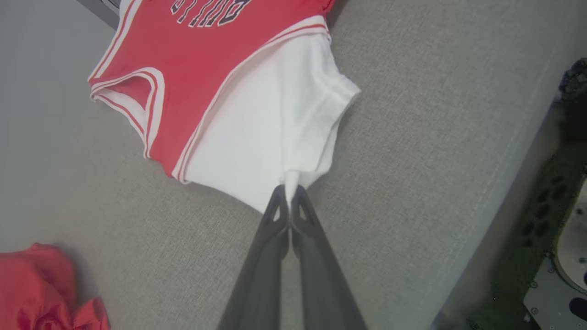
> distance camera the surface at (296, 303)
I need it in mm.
about 157 mm
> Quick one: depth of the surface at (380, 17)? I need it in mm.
about 178 mm
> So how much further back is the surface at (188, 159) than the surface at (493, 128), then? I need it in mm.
about 39 mm
